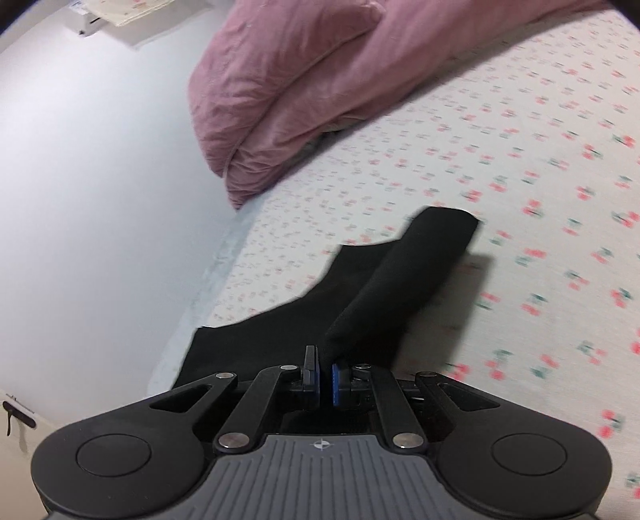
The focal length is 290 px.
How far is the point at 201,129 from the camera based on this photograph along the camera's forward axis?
2.284 ft

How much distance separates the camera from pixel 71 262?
98.9 centimetres

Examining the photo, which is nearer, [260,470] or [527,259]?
[260,470]

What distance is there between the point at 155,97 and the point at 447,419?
1874mm

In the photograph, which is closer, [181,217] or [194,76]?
[194,76]

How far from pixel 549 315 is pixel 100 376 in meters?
1.502

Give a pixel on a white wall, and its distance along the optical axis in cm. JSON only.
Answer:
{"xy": [92, 180], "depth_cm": 105.5}

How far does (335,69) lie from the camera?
44.5cm

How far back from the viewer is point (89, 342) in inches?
39.98

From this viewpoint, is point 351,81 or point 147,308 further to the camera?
point 147,308

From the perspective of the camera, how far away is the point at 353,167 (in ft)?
1.603

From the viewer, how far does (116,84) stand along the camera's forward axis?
1083 mm

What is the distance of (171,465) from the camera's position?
44mm

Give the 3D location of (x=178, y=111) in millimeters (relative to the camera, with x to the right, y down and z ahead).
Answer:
(-817, -967, 1327)

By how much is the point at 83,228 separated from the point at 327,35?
4.279 feet

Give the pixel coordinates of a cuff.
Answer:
(444,224)

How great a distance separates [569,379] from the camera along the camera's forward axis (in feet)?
0.404

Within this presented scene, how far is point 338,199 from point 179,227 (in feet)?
3.770

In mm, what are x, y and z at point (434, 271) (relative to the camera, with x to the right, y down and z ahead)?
(68, -7, 174)
